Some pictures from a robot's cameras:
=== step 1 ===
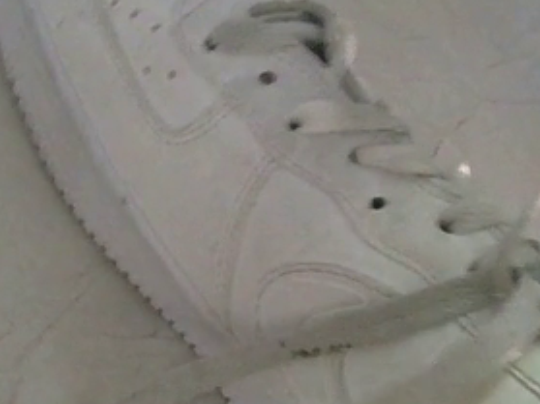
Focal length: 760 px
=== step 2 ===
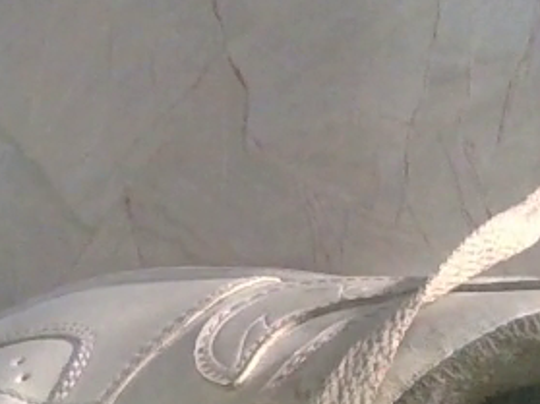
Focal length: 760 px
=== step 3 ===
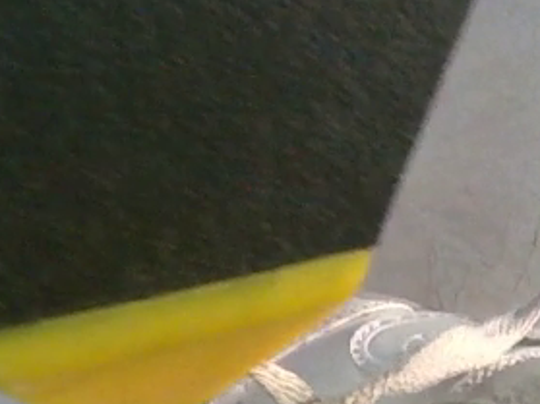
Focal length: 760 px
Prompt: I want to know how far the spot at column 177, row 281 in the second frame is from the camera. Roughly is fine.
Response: 20 cm

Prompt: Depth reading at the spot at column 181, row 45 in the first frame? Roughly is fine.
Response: 18 cm

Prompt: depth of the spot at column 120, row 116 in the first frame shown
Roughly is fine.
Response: 19 cm

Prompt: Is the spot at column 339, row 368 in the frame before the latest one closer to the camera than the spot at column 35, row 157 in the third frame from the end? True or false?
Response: true

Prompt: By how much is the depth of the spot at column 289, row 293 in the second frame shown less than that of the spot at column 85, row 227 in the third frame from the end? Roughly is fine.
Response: 5 cm

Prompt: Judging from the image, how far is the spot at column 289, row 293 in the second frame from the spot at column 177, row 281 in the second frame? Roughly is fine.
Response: 4 cm

